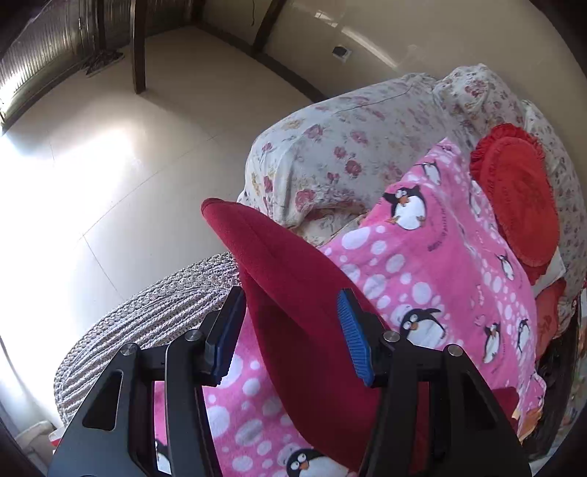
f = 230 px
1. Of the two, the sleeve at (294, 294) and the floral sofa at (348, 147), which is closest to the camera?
the sleeve
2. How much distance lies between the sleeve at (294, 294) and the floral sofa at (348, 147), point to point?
20 centimeters
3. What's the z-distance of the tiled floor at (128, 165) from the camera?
62 centimeters
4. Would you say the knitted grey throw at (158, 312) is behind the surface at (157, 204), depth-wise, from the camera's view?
nope
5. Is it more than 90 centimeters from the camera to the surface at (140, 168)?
nope
